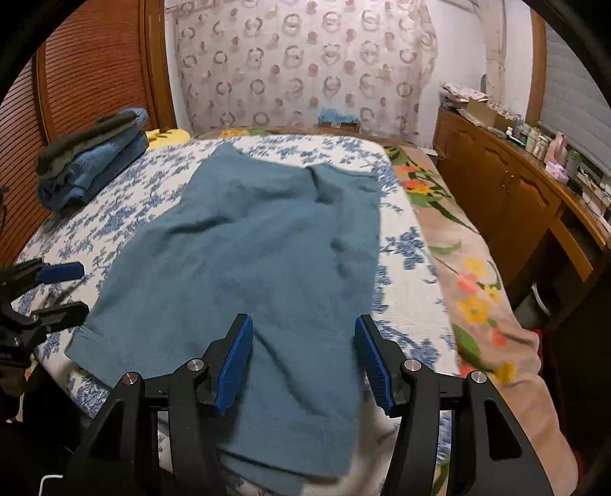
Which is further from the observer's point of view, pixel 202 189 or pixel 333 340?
pixel 202 189

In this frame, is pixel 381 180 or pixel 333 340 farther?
pixel 381 180

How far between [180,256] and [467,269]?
629 millimetres

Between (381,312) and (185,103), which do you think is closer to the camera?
(381,312)

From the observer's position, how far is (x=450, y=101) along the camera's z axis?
131.2 cm

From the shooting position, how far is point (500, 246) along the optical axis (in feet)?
3.098

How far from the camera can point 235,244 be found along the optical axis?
18.8 cm

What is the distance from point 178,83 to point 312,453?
258.3 cm

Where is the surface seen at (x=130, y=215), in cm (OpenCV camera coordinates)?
(-21.2, -5.9, 23.2)

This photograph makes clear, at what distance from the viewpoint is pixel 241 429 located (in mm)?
95

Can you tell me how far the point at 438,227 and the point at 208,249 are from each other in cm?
66.8

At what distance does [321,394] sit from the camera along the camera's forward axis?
0.109 metres

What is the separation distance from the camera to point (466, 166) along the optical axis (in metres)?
1.241

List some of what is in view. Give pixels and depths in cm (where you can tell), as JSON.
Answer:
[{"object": "wooden cabinet", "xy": [508, 191]}, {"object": "teal pants", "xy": [244, 260], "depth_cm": 17.8}]

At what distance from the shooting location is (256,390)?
0.112 m

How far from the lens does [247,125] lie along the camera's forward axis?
1870mm

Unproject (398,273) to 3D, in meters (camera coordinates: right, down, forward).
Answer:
(0.074, 0.008, 0.174)
